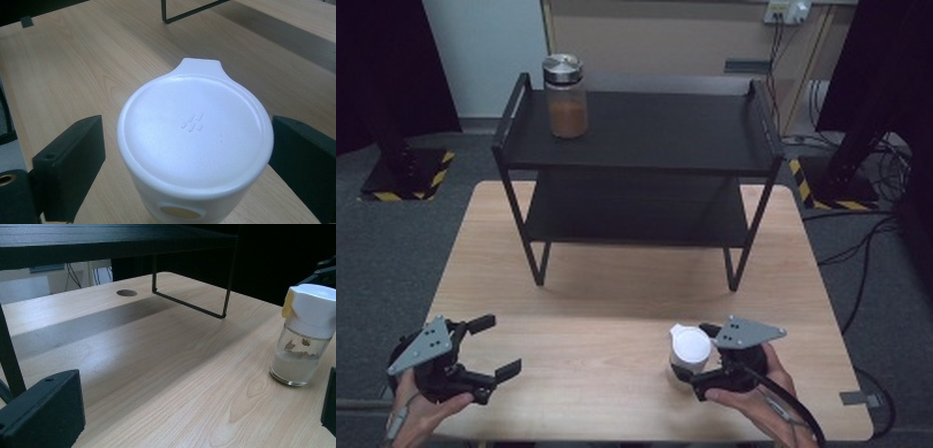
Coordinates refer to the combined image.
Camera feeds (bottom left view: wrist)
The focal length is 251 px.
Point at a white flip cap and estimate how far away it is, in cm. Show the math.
Pixel: (305, 333)
Edge pixels: (304, 335), (322, 286)
Size in the image = sqrt((322 - 304)^2 + (335 - 286)^2) = 52 px
Physical size ≈ 8.0 cm
Distance from the camera = focal length * physical size / size in the image = 251 * 8.0 / 52 = 38.6 cm
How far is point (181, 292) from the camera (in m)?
0.836
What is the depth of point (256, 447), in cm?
31.7
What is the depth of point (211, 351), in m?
0.518
